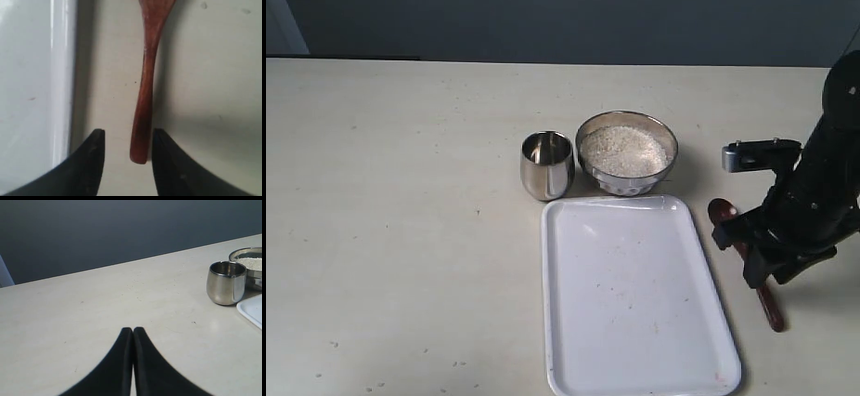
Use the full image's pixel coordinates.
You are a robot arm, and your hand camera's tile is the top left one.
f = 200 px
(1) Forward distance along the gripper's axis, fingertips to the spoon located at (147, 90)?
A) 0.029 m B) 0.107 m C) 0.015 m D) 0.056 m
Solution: A
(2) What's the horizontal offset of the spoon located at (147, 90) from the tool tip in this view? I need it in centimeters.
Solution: right: 1.3 cm
